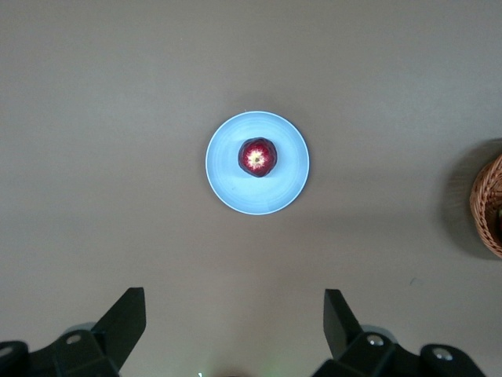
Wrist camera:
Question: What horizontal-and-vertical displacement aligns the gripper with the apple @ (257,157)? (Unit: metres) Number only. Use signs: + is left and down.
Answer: -0.017, -0.089

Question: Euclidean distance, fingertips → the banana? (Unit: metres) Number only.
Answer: no banana in this image

